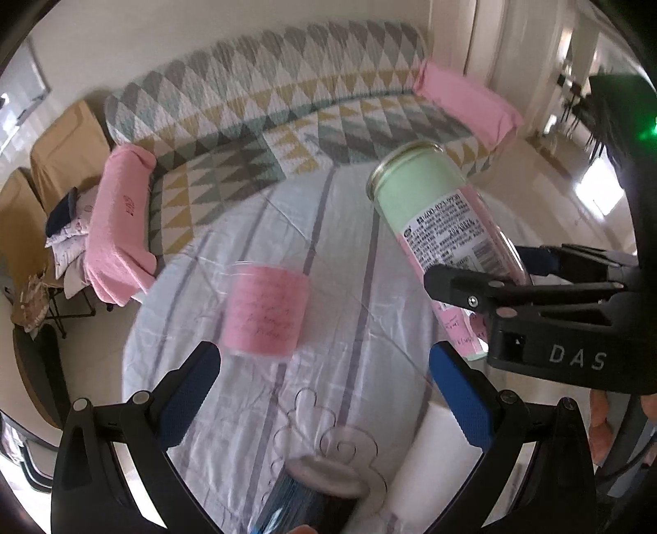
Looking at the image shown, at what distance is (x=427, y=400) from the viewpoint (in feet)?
0.604

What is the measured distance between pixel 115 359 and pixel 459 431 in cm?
140.0

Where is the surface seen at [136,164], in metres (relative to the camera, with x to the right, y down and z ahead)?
(-0.706, -0.401, 0.702)

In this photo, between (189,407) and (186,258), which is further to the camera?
(186,258)

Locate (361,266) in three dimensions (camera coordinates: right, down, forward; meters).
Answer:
(0.038, -0.004, 0.243)

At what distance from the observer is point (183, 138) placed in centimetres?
81.8

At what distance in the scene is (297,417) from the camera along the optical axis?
185 millimetres

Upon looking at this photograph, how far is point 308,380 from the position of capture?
20.0 centimetres

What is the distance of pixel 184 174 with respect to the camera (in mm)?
837

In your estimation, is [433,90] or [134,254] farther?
[433,90]

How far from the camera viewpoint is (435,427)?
5.24 inches

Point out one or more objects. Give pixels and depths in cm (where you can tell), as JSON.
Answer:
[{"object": "patterned sofa", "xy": [287, 102], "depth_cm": 90.4}, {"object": "pale striped cloth", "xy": [352, 255], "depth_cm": 24.9}, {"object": "dark blue-capped bottle", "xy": [311, 496]}, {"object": "white roll", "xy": [435, 464], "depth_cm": 11.8}]

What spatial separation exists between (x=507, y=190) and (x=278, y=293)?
5.670 feet

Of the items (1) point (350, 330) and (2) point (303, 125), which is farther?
(2) point (303, 125)

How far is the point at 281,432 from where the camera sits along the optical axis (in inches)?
7.05

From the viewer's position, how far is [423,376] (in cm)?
19.4

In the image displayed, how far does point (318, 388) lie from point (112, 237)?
0.646 meters

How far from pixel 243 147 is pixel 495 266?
1007mm
